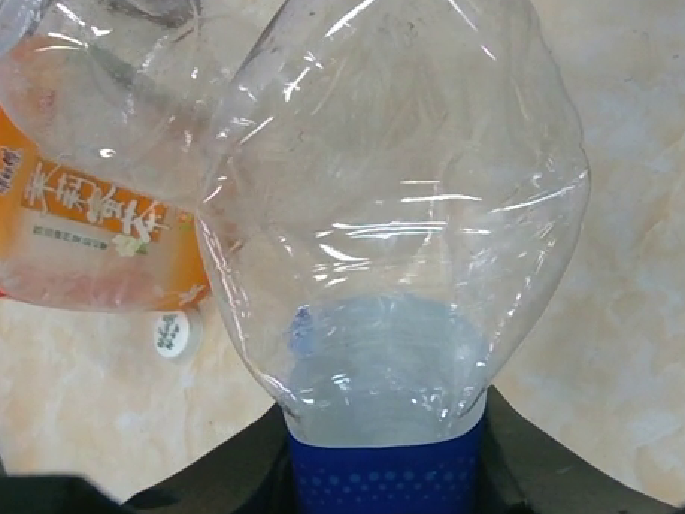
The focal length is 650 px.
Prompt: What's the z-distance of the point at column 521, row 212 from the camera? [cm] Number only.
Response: 9.2

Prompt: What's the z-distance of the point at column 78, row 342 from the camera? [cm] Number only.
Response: 43.5

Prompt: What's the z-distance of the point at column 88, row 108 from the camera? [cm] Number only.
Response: 17.3

